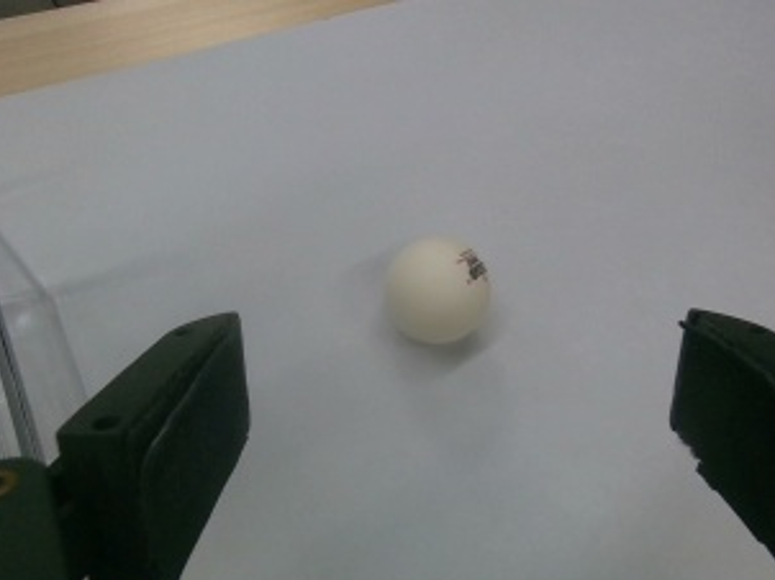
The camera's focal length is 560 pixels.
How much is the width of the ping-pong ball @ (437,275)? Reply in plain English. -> The physical width of the ping-pong ball @ (437,275) comes out to 3.6 cm.
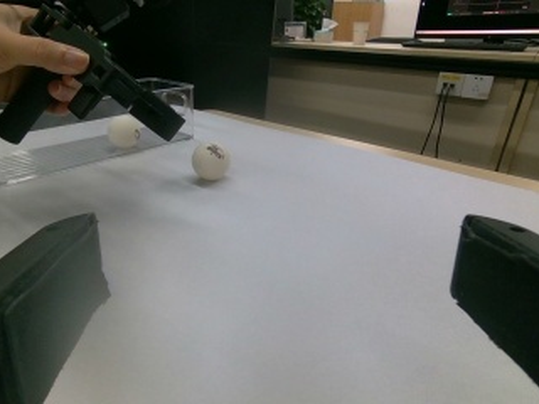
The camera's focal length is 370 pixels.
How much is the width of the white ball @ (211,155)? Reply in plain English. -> The physical width of the white ball @ (211,155) comes out to 3.7 cm.
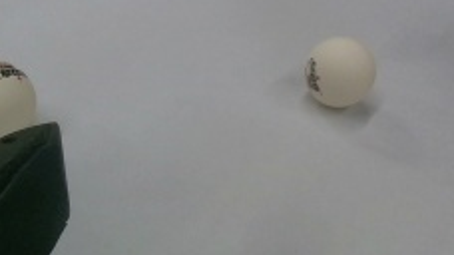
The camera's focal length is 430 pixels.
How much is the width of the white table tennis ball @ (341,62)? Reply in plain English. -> The physical width of the white table tennis ball @ (341,62) comes out to 3.7 cm.
